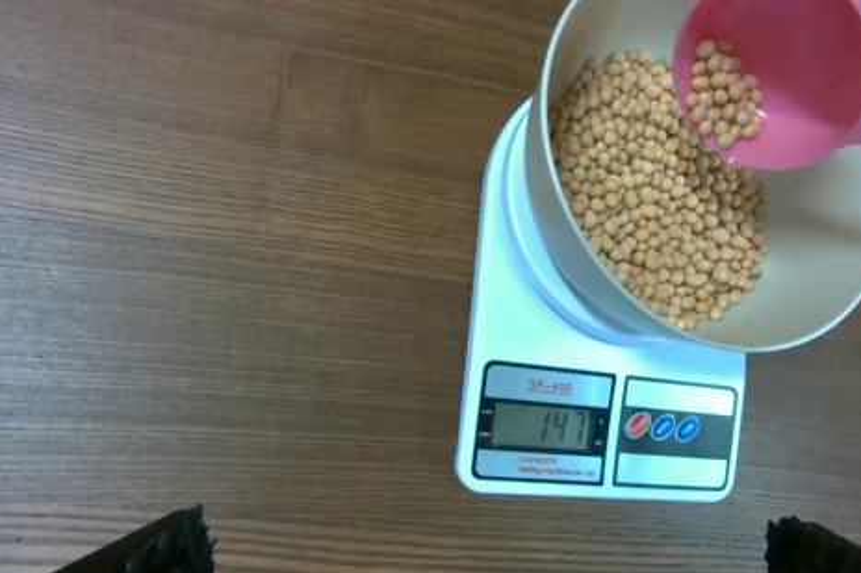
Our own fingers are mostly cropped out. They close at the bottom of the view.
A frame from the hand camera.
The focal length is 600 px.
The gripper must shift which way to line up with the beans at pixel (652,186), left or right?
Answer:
Right, as far as I can tell.
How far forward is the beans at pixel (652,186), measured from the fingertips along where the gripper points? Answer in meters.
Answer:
Around 0.208 meters forward.
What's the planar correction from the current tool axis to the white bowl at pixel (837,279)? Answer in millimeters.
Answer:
The sideways and vertical offset from the gripper's axis to the white bowl at pixel (837,279) is 145 millimeters to the right and 21 millimeters down.
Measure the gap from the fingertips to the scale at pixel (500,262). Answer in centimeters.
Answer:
The scale at pixel (500,262) is 20.1 centimeters away.
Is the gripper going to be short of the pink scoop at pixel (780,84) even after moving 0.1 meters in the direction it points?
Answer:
yes
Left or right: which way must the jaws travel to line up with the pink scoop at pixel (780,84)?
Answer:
Right!
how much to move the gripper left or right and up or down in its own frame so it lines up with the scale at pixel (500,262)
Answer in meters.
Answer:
In gripper coordinates, pointing the fingers straight at the scale at pixel (500,262) calls for a shift of 0.003 meters to the left and 0.023 meters down.
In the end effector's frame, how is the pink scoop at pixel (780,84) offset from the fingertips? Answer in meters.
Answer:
You'd move 0.103 meters to the right, 0.058 meters up and 0.173 meters forward.
